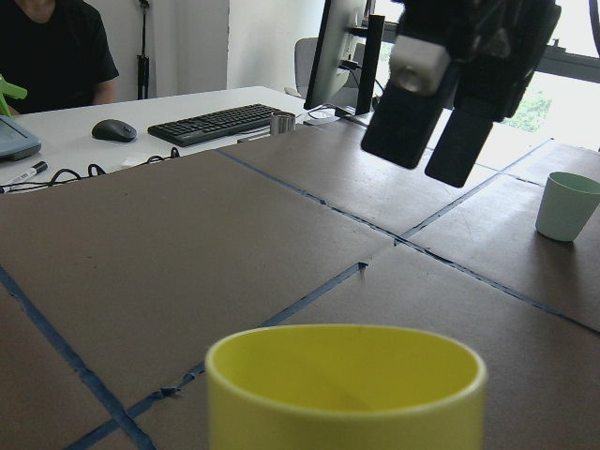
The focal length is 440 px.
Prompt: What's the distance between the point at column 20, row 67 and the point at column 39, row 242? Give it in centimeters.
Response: approx. 118.6 centimeters

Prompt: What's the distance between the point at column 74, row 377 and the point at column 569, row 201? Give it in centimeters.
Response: approx. 61.5 centimeters

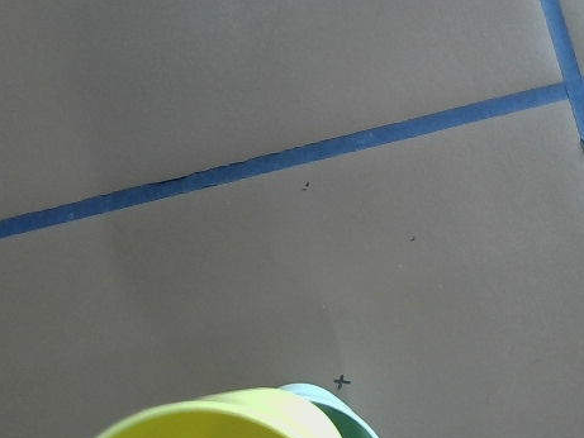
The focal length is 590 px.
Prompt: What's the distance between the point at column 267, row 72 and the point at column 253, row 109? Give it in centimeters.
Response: approx. 2.2 centimeters

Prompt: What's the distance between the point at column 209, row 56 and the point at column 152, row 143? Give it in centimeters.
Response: approx. 5.9 centimeters

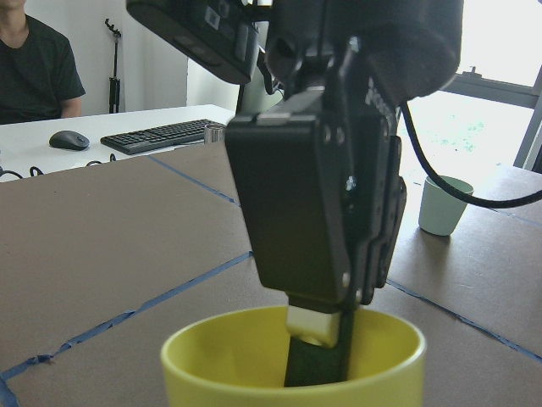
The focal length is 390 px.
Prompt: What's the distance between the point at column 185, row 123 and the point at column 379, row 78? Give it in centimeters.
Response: approx. 128.4 centimeters

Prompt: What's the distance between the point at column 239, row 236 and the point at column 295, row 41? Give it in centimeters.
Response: approx. 42.4 centimeters

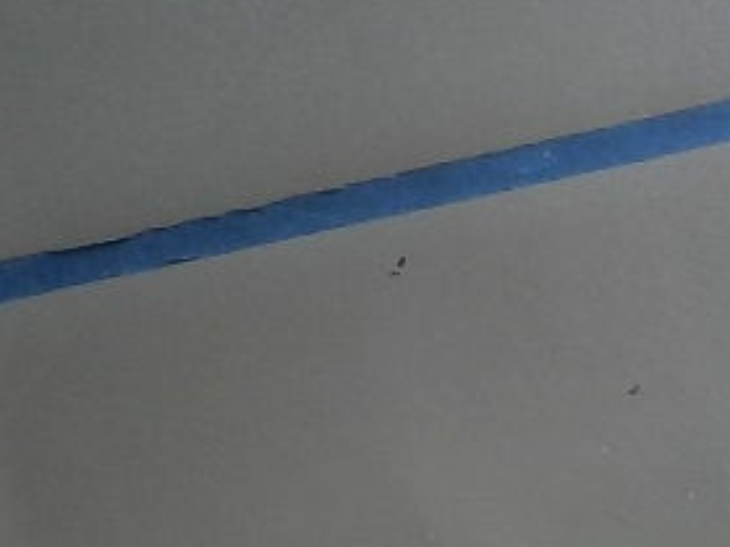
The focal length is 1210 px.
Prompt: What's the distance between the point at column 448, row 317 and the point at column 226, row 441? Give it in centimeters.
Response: approx. 6.2 centimeters

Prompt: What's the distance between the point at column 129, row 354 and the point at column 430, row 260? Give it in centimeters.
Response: approx. 7.7 centimeters

